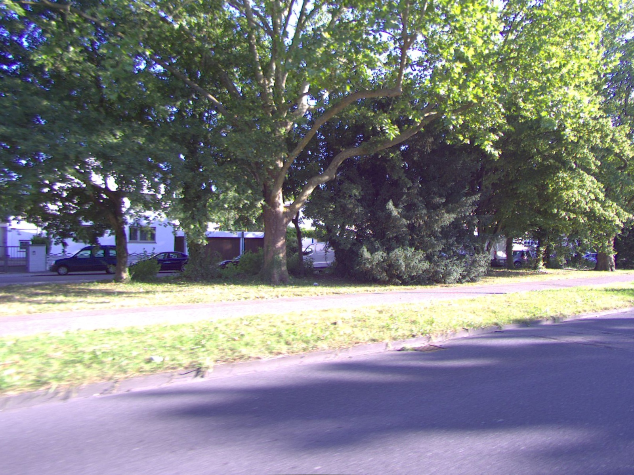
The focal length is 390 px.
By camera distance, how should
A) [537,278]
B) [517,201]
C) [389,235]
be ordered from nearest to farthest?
[389,235] < [537,278] < [517,201]

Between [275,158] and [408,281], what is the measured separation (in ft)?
24.0

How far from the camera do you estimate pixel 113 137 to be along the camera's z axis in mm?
11770

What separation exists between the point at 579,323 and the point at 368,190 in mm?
10626

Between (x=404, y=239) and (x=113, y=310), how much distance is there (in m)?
11.1

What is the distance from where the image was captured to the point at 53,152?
32.6 ft

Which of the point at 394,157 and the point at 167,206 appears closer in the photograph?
the point at 167,206

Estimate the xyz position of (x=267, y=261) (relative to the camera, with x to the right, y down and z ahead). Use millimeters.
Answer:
(-1984, 932, 15715)

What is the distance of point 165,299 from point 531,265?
87.1ft

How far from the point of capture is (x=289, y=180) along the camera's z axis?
1953 cm

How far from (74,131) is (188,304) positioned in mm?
6086

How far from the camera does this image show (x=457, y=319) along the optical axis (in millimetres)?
7955

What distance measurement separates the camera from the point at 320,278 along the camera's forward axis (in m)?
17.4

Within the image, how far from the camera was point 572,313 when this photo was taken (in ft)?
31.5

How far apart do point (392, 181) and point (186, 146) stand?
9.83 meters

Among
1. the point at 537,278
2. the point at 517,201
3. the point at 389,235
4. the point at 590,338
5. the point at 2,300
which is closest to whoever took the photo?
the point at 590,338

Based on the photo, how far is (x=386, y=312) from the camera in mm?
8620

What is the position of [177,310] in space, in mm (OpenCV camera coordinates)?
(-3186, 1615, 8909)

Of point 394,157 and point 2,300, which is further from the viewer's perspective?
point 394,157

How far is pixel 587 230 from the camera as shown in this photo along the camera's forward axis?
26290 mm

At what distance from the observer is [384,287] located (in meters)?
14.3

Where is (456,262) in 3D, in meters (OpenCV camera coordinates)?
(6.39, 1.11, 17.89)

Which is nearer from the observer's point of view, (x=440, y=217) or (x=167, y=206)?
(x=167, y=206)
